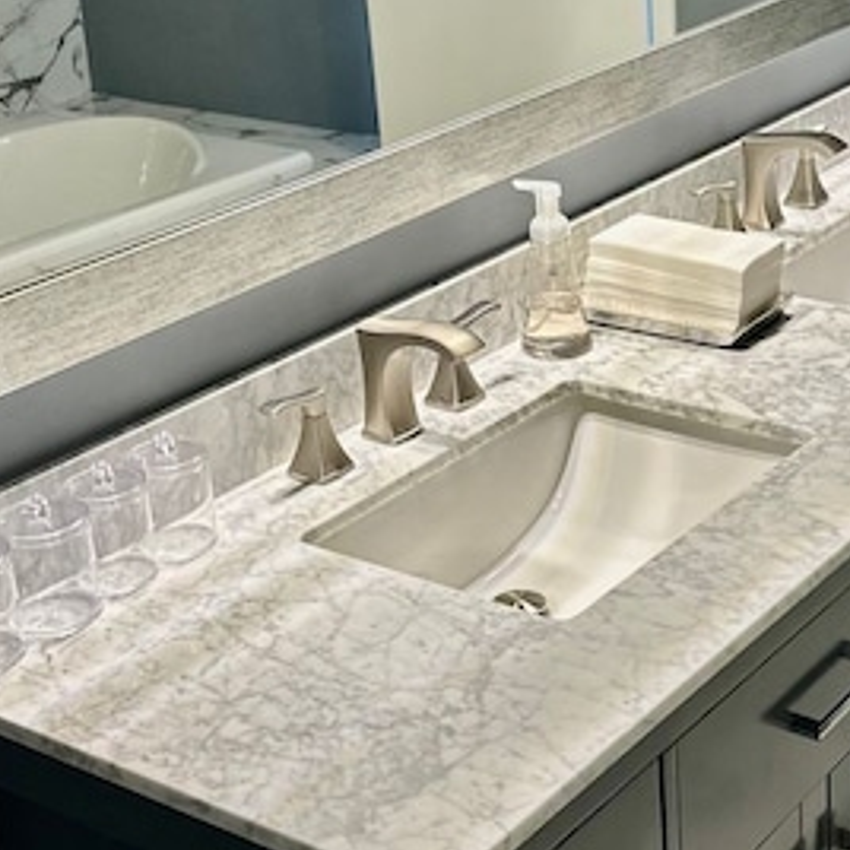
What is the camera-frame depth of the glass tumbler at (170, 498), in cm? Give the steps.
Edge pixels: (165, 431), (190, 562)
Physical size across the view ~ 11.2 cm
Apparent size = sqrt((190 - 165)**2 + (562 - 431)**2) = 133 px
Focal length ~ 1980 px
Distance = focal length * physical size / apparent size = 1980 * 11.2 / 133 = 166.7 cm
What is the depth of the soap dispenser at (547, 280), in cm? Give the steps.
Edge pixels: (547, 179), (557, 360)
Physical size across the view ~ 18.5 cm
Apparent size = sqrt((557 - 547)**2 + (360 - 179)**2) = 181 px
Distance = focal length * physical size / apparent size = 1980 * 18.5 / 181 = 202.4 cm
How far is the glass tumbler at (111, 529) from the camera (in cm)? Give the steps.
Edge pixels: (98, 459), (139, 593)
Physical size across the view ~ 11.4 cm
Apparent size = sqrt((139 - 98)**2 + (593 - 459)**2) = 140 px
Distance = focal length * physical size / apparent size = 1980 * 11.4 / 140 = 161.2 cm
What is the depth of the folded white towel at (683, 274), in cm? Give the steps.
Edge pixels: (585, 262), (781, 292)
Physical size across the view ~ 20.4 cm
Apparent size = sqrt((781 - 585)**2 + (292 - 262)**2) = 198 px
Distance = focal length * physical size / apparent size = 1980 * 20.4 / 198 = 204.0 cm
